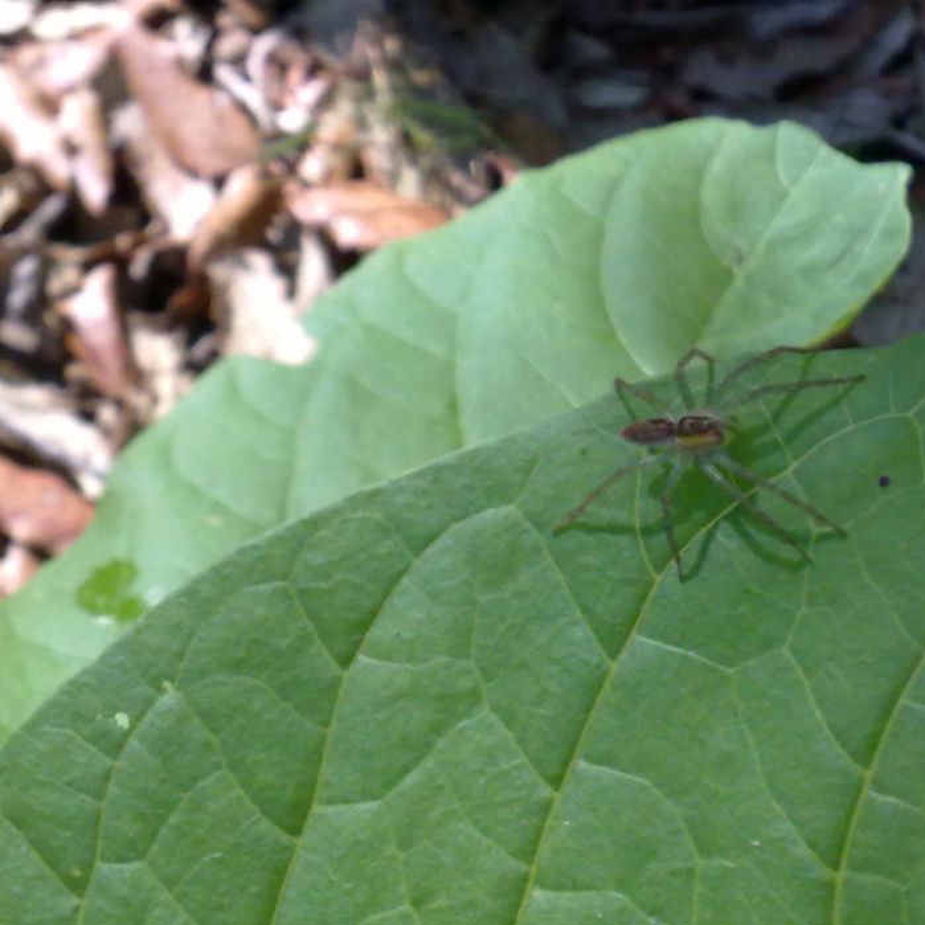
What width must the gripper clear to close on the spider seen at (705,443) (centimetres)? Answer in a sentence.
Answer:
The breadth of the spider seen at (705,443) is about 2.2 centimetres.
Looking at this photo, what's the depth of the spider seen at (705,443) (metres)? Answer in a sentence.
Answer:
Along the camera's viewing axis, the spider seen at (705,443) is 0.169 metres out.
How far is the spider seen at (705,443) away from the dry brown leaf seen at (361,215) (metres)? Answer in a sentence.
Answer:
Measured point to point, the spider seen at (705,443) and the dry brown leaf seen at (361,215) are 0.187 metres apart.
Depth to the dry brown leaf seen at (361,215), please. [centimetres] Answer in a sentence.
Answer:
Seen from the camera, the dry brown leaf seen at (361,215) lies at a depth of 33.7 centimetres.
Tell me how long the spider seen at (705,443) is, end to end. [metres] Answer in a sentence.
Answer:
From one end to the other, the spider seen at (705,443) is roughly 0.033 metres.
